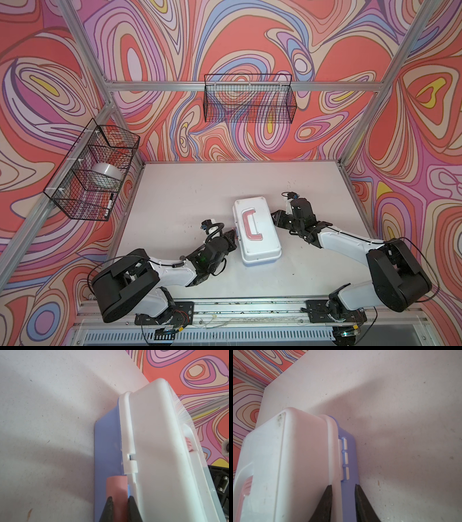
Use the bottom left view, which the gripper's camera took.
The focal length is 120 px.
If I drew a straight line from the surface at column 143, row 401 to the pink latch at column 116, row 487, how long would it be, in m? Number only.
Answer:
0.096
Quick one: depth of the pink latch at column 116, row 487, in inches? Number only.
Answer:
3.4
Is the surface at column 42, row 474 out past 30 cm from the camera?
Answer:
no
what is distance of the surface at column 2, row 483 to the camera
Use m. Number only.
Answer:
0.106
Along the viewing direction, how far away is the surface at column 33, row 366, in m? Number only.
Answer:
0.159
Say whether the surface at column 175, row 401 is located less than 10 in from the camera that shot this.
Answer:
yes
